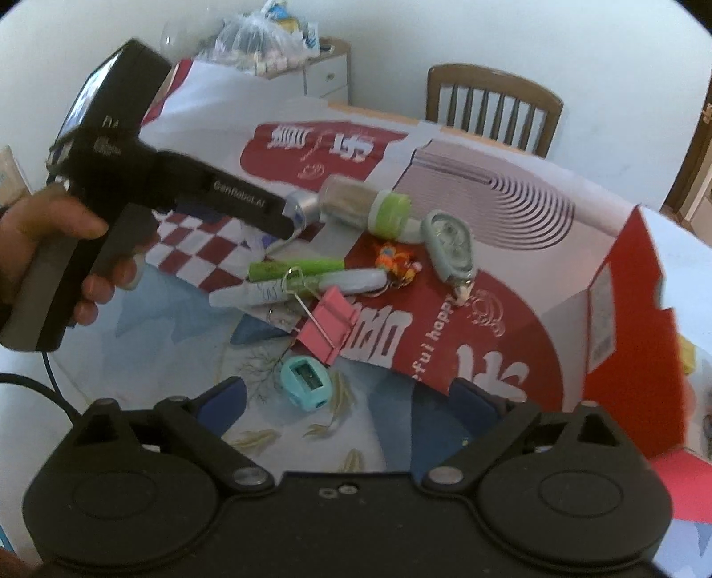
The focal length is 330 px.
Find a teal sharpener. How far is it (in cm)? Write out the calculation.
Pixel: (307, 384)
Endpoints: (287, 357), (324, 405)
Size in the image = sqrt((324 - 287)^2 + (405 - 357)^2) = 61 px
Real size ≈ 4.0 cm
Depth = focal length * real size / size in the image = 330 * 4.0 / 61 = 21.6 cm
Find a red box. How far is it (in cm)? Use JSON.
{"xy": [623, 320], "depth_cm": 17.7}
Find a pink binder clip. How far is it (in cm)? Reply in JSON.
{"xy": [329, 322], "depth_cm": 23.4}
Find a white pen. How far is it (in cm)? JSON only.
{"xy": [302, 286], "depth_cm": 25.2}
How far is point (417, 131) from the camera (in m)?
0.470
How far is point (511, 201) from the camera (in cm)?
34.3
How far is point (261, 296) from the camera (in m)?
0.252
